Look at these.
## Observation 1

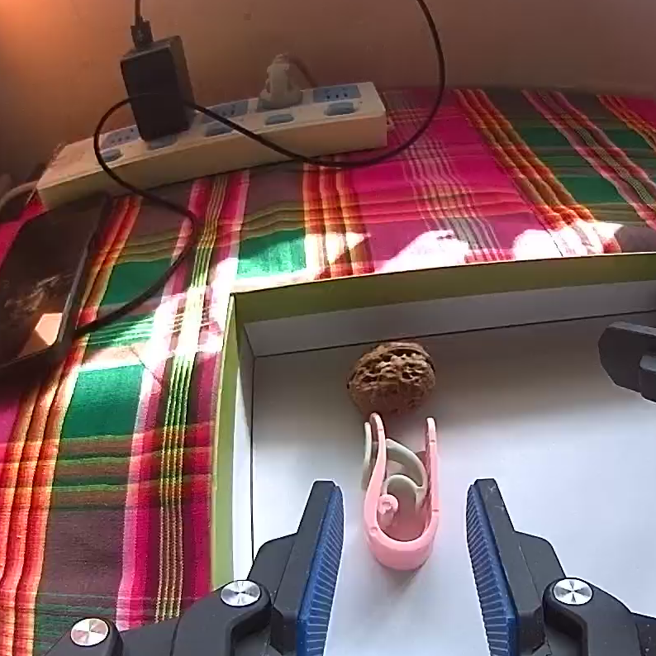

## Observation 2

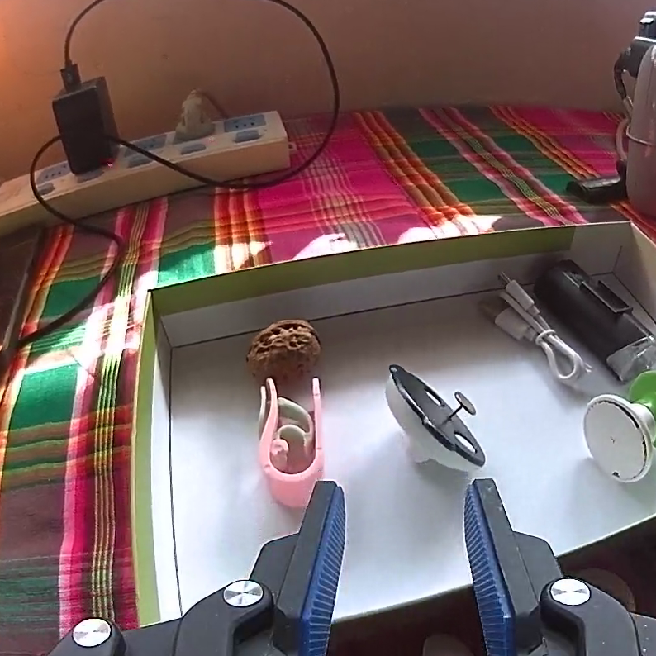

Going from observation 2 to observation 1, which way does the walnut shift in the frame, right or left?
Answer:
right
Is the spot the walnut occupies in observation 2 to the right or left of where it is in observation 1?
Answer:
left
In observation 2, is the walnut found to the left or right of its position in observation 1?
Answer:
left
